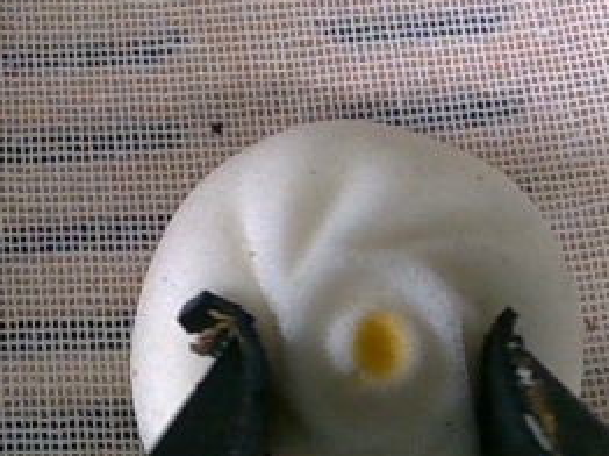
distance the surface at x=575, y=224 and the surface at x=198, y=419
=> Around 2.9 in.
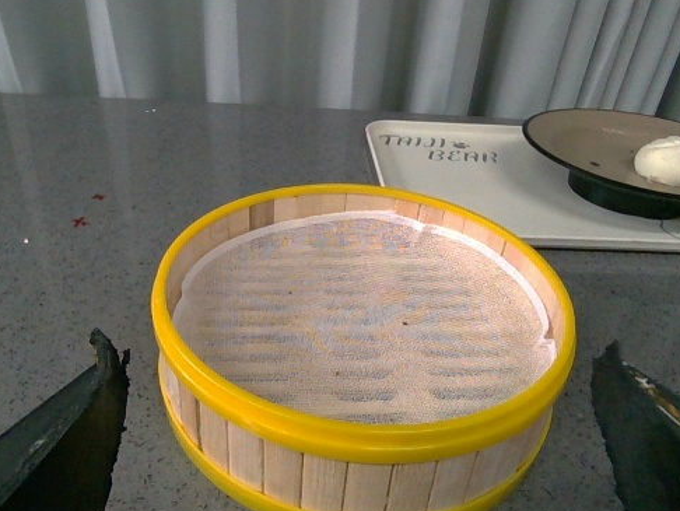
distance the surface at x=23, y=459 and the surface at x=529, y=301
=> Around 11.8 in.
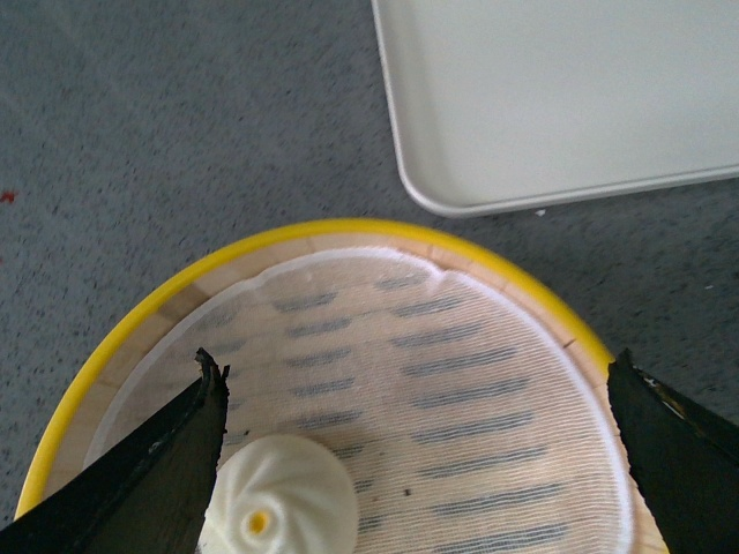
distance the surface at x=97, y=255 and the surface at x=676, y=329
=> Around 12.5 in.
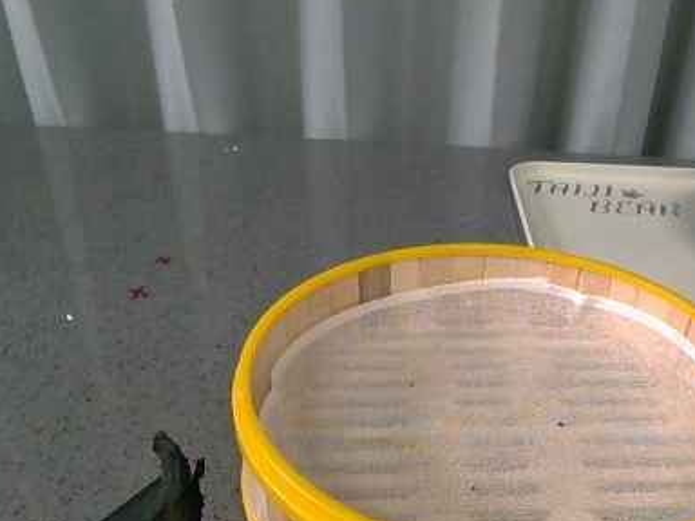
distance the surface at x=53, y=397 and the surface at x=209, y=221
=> Around 9.1 in.
